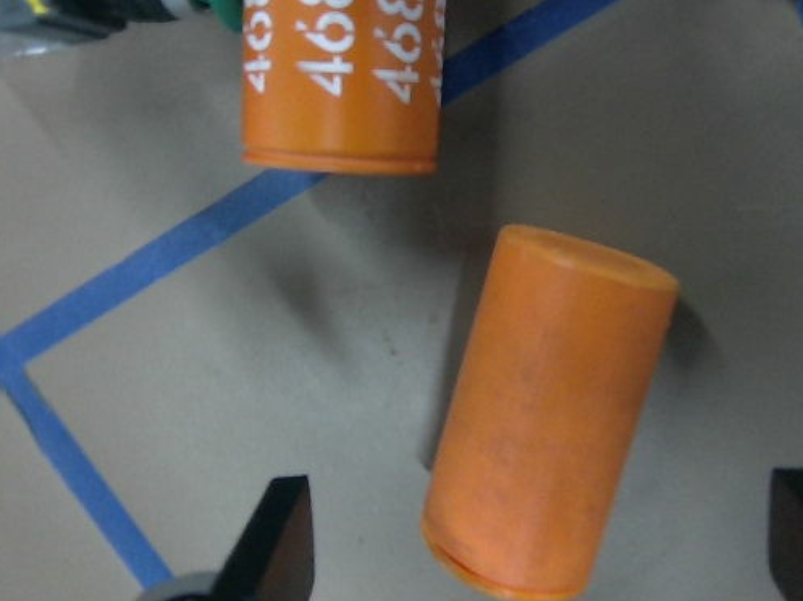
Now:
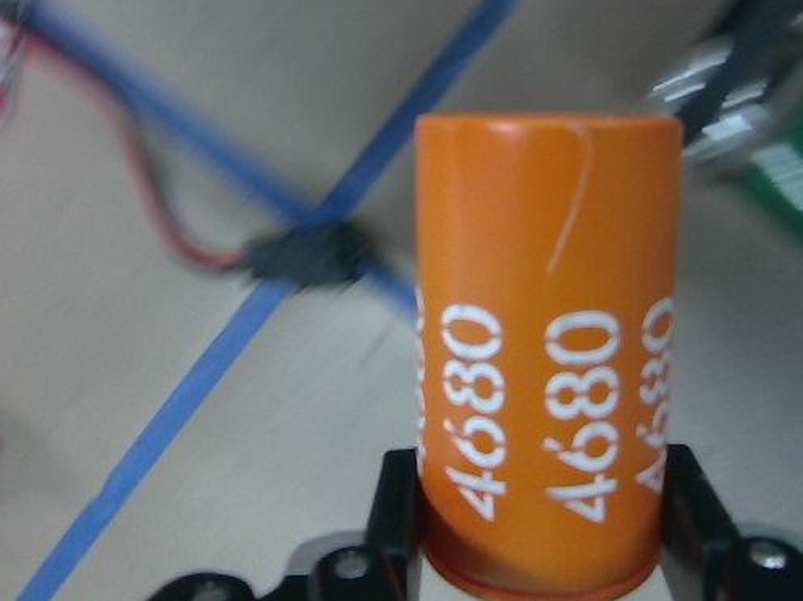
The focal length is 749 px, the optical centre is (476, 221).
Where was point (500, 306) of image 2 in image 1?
moved
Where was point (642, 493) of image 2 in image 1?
moved
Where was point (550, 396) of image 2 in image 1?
moved
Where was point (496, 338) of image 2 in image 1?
moved
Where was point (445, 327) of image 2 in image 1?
moved
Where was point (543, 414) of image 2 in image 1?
moved
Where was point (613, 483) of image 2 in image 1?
moved
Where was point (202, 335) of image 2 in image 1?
out of view
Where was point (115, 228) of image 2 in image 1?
out of view
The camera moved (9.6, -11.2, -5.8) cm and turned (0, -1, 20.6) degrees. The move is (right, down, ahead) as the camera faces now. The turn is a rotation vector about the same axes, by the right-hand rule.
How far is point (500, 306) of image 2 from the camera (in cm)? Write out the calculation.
Same point in image 1: it moved, so can't triangulate
Depth by eye ≈ 11.4 cm
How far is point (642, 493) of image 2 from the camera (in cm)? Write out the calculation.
Same point in image 1: it moved, so can't triangulate
Depth by eye ≈ 12.5 cm
